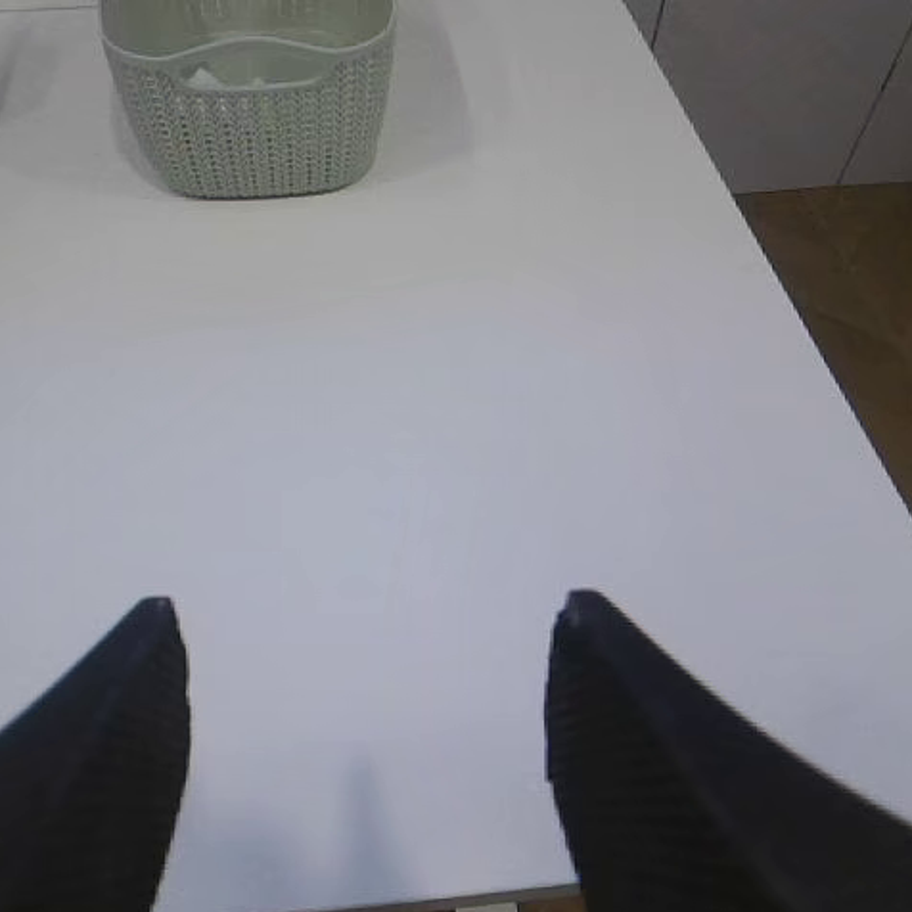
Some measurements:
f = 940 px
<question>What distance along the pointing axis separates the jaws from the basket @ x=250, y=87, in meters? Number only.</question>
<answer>0.391</answer>
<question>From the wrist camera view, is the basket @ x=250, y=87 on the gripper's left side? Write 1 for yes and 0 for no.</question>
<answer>1</answer>
